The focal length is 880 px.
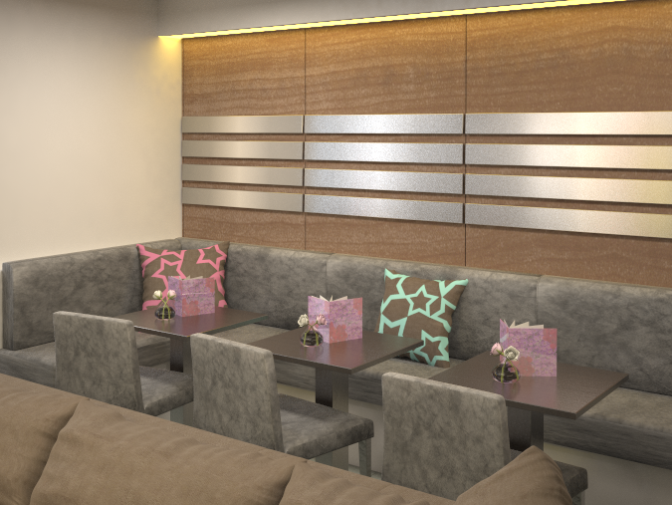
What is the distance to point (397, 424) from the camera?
2.62m

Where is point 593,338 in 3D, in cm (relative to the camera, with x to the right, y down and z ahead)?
(102, 33, 360)

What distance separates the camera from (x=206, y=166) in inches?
192

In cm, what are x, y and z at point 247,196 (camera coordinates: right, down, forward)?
(-48, -30, 474)

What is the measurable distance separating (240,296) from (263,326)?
0.21 meters

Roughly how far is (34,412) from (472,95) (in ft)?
7.63

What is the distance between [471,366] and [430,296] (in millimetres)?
804

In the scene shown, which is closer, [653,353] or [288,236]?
[653,353]

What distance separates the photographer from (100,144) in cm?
450

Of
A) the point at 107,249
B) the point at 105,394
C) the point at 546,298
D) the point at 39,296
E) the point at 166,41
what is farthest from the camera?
the point at 166,41

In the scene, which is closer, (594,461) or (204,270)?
(594,461)

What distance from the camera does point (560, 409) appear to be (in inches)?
105

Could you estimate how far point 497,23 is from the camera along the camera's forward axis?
384 cm

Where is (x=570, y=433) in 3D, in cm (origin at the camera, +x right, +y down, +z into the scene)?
(83, 64, 329)

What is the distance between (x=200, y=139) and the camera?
16.1 ft

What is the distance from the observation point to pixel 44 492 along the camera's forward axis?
2408 millimetres

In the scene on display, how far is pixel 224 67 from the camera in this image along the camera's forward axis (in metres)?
4.76

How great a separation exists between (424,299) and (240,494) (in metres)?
1.89

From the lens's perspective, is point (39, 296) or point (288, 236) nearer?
point (39, 296)

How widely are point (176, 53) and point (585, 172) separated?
7.91 ft

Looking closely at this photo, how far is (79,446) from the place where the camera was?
2.41 m

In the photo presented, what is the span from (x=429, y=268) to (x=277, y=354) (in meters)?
1.03

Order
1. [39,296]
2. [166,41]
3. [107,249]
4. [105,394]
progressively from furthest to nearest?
[166,41] > [107,249] > [39,296] > [105,394]
